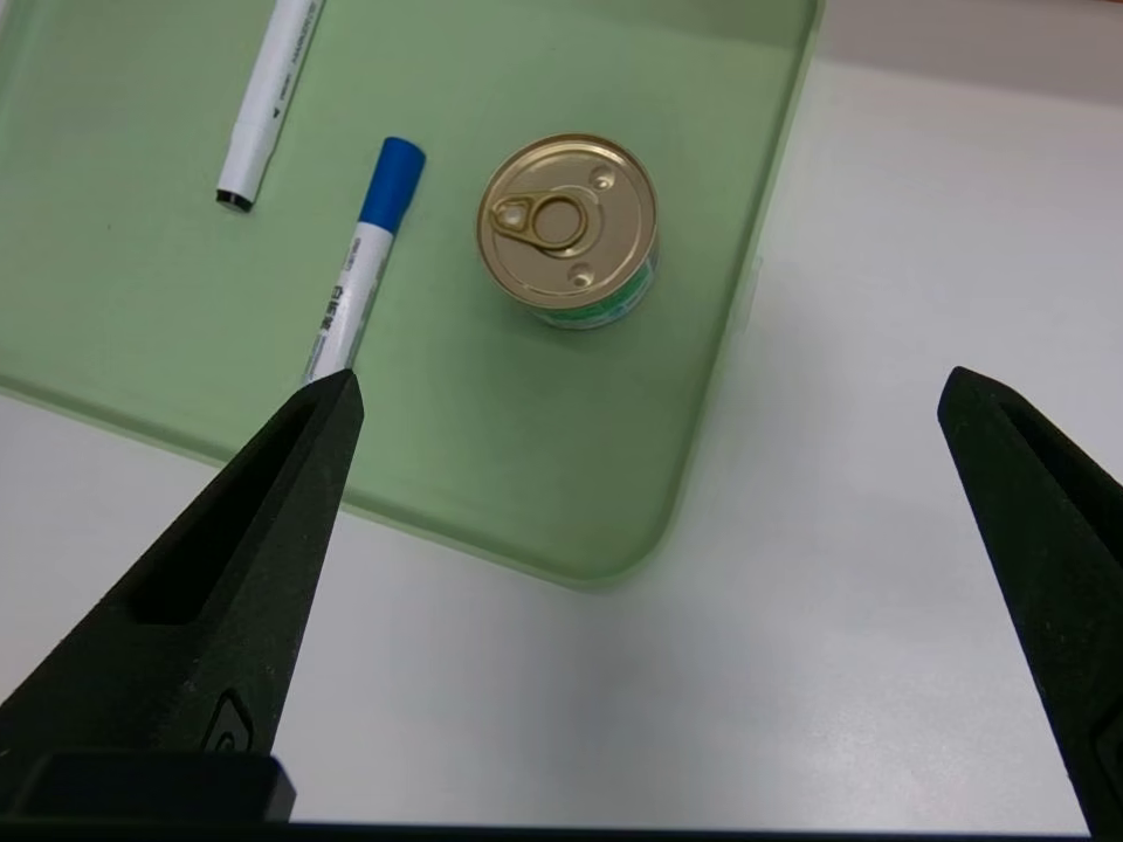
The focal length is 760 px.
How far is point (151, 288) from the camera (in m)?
0.343
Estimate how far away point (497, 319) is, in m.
0.310
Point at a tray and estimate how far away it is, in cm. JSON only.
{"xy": [111, 299], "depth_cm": 34.6}
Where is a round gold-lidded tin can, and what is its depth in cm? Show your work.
Position in the image: (569, 229)
Edges: (477, 232), (656, 232)
Size in pixels = 656 - 477 = 179 px
Real size ≈ 6.5 cm
Depth = focal length * real size / size in pixels = 760 * 6.5 / 179 = 27.6 cm
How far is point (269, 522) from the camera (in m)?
0.086
